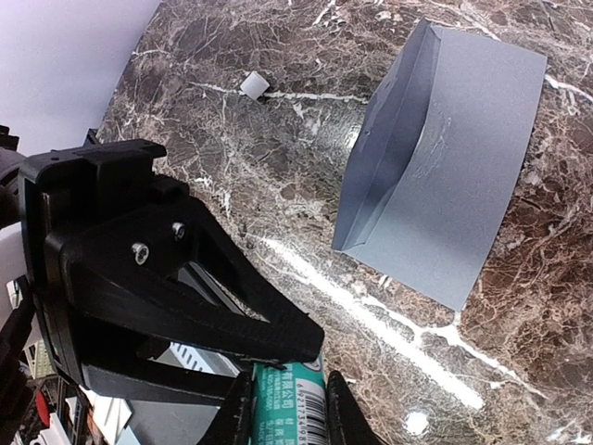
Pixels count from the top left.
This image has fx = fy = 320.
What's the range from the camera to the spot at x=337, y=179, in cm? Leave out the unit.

27.1

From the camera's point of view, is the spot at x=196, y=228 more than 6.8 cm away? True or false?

true

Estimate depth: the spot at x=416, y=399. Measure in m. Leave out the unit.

0.217

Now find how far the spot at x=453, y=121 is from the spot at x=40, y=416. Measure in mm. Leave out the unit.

3017

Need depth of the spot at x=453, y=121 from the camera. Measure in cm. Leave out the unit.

21.6

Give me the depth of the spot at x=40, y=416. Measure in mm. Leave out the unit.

1661

